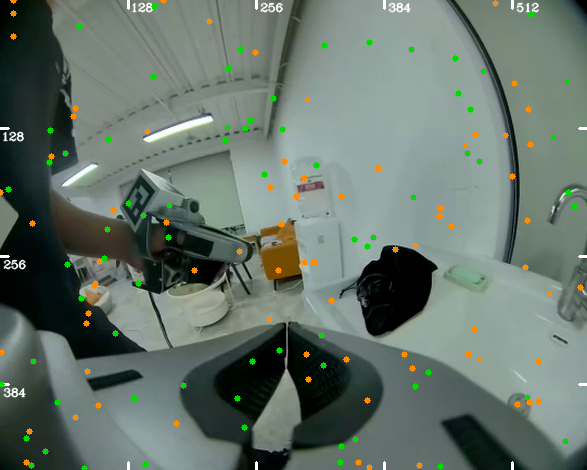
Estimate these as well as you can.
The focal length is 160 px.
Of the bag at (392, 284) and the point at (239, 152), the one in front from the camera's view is the bag at (392, 284).
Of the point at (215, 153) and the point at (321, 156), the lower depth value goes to the point at (321, 156).
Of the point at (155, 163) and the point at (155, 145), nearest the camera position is the point at (155, 145).
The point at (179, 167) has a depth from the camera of 3.53 metres.
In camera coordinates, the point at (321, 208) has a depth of 1.26 metres.
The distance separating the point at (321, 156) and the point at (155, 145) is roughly 3.82 metres.
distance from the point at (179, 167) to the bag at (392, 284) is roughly 4.84 metres
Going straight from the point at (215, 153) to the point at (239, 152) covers 0.63 metres.
